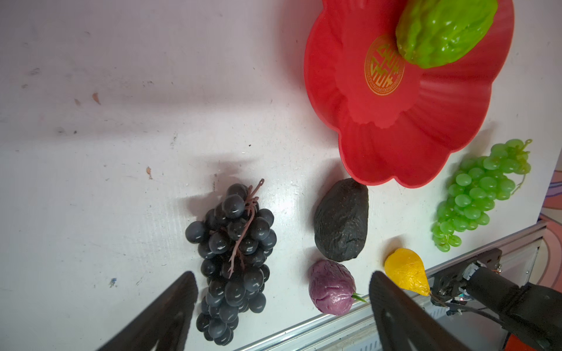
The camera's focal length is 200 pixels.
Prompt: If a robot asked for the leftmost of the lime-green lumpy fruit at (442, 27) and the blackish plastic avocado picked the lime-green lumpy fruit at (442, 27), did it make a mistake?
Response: Yes.

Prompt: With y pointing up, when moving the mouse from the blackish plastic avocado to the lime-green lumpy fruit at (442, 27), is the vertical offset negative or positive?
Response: Positive.

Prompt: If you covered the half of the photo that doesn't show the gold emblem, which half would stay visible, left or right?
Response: Right.

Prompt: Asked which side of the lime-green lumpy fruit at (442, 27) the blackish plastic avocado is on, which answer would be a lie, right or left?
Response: Right.

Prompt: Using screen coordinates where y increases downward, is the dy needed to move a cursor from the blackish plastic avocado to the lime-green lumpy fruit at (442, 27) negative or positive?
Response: Negative.

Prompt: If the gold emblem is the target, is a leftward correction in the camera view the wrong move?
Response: Yes.

